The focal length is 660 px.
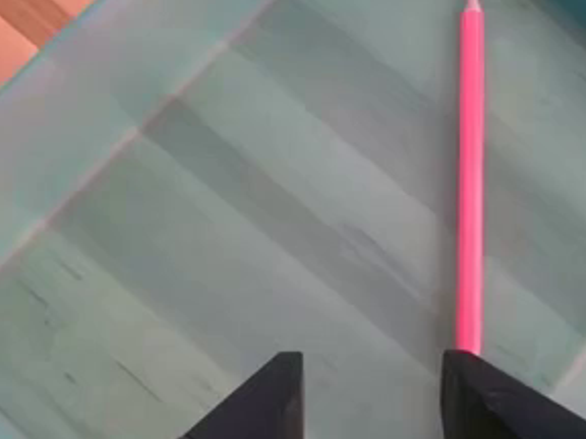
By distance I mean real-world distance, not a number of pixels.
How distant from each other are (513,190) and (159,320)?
13.4 cm

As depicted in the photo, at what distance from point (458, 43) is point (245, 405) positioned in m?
0.201

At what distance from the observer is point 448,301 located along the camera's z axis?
0.230 metres

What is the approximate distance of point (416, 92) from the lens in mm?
244

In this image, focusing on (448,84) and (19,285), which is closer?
(19,285)

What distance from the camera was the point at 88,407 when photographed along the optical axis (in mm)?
214

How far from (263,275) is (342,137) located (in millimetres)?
57

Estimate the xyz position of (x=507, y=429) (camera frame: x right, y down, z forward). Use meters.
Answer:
(0.025, 0.025, 0.075)

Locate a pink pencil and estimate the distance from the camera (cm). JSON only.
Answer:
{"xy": [471, 163], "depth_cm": 23.7}

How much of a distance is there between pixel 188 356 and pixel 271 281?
38 millimetres

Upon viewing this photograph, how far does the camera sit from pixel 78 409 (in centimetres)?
21.3

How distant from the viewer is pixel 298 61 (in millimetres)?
243

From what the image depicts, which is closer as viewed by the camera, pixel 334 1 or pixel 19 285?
pixel 19 285

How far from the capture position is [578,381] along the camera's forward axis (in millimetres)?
227

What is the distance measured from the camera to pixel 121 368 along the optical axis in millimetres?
217

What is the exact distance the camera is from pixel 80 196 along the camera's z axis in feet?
0.746

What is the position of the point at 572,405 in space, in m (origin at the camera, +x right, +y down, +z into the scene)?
(0.099, 0.066, 0.226)

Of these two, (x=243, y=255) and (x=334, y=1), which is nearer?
(x=243, y=255)
